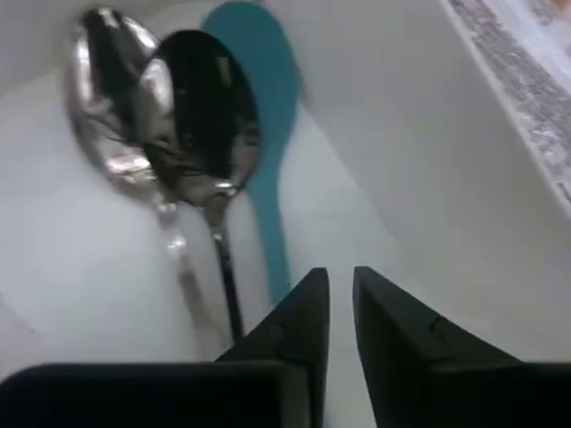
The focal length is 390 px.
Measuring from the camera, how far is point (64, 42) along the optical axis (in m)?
0.120

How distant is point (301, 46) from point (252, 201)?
5.9 cm

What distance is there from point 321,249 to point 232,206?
3.8 cm

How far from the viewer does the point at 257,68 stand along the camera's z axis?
0.140m

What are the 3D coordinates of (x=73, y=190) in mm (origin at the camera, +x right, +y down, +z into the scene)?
(-69, -8, 130)

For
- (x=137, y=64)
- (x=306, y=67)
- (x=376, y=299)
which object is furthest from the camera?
(x=306, y=67)

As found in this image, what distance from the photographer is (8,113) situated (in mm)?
123

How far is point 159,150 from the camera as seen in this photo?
12.5cm

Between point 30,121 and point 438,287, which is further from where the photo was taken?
point 438,287

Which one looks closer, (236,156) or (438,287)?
(236,156)

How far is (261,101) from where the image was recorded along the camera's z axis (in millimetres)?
140

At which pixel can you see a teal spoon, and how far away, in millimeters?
(267, 131), 142 millimeters

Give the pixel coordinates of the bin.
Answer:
(427, 143)

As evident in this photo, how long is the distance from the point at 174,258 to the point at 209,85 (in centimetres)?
6.0

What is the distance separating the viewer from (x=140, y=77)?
0.122 meters

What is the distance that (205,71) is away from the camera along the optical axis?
125mm

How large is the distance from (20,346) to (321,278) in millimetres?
92

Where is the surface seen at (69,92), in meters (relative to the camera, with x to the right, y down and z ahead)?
(-0.066, -0.038, 0.123)

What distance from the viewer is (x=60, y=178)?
12.9 centimetres
